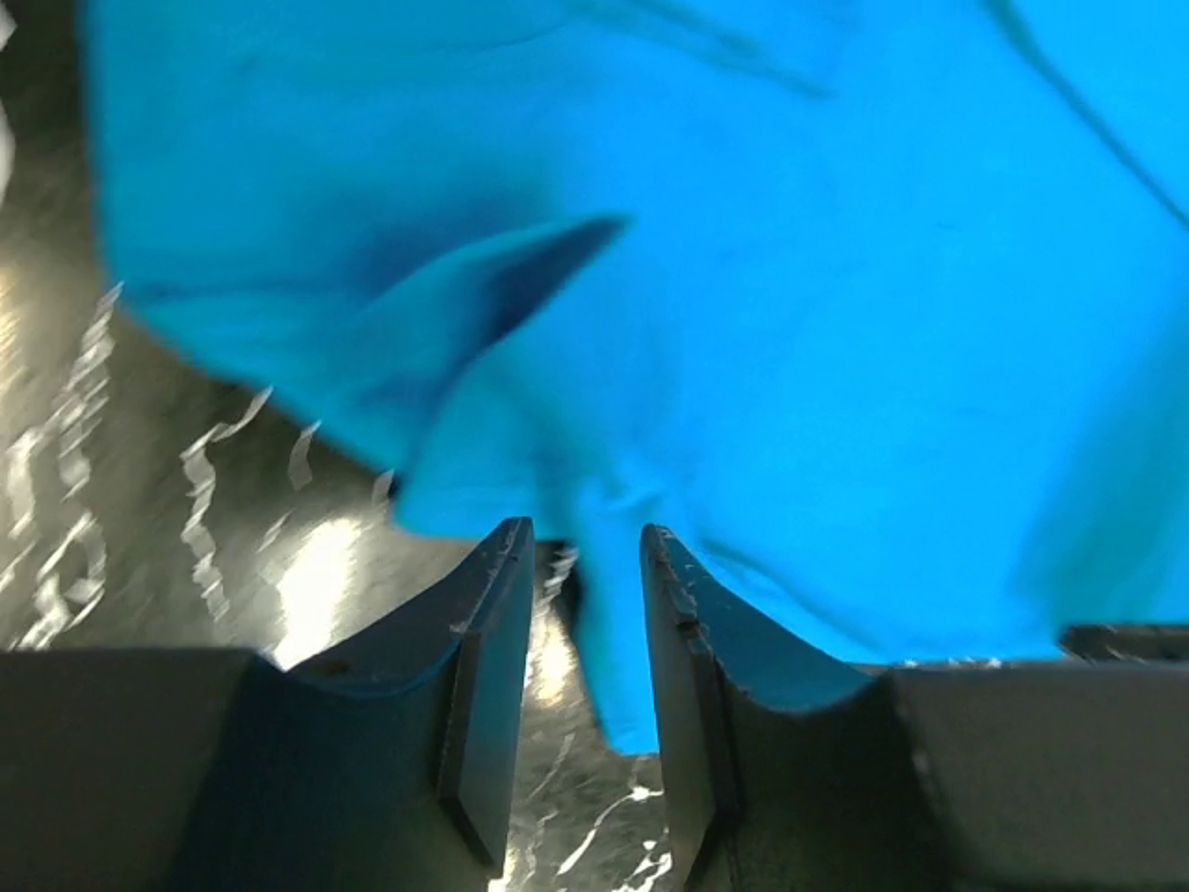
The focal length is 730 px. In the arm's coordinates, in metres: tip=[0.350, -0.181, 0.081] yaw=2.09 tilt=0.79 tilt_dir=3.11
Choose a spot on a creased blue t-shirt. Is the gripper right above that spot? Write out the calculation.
Creased blue t-shirt: at (807, 287)
Where the gripper would land: (500, 488)
Offset right in the picture ≈ 0.112 m
Offset up in the picture ≈ 0.055 m
Picture right, in the arm's axes = (cos(yaw), sin(yaw)) = (cos(2.09), sin(2.09)) = (-0.496, 0.868)
Picture up, in the arm's axes = (-sin(yaw), cos(yaw)) = (-0.868, -0.496)
Move = offset right × picture right + offset up × picture up = 0.112 × (-0.496, 0.868) + 0.055 × (-0.868, -0.496) = (-0.103, 0.070) m
Goal = tip + move = (0.350, -0.181) + (-0.103, 0.070) = (0.247, -0.111) m
Length of the move = √((-0.103)² + 0.070²) = 0.125 m
Lined up (within 0.02 m)? 0.125 ≥ 0.02, so no
